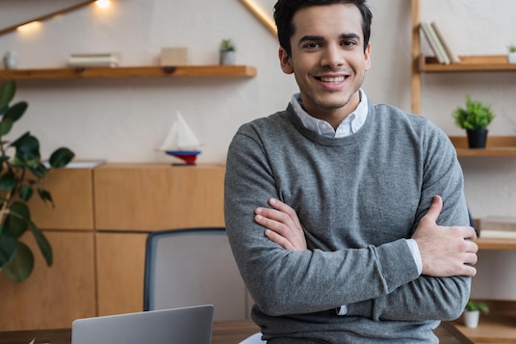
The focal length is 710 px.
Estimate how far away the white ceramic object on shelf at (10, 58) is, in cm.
384.2
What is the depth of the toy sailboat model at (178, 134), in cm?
366.8
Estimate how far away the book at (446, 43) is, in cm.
340.0
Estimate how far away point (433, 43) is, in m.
3.42
